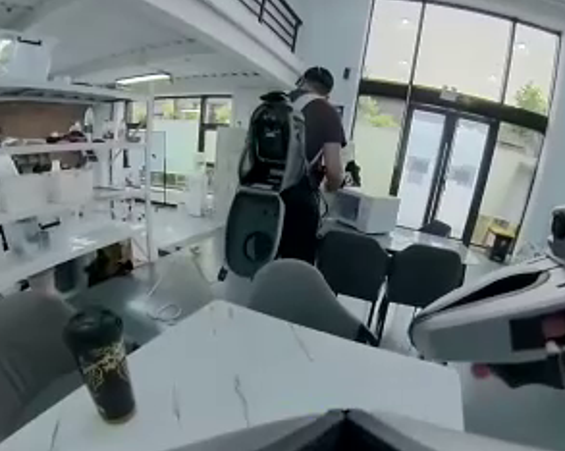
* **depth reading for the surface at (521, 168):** 430 centimetres.
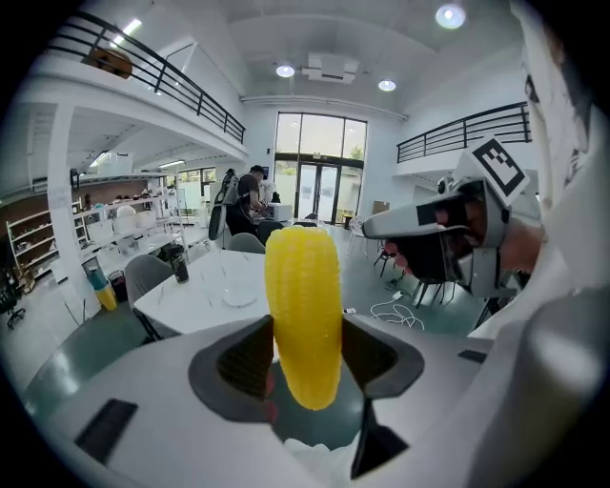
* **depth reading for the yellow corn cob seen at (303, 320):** 10 centimetres.
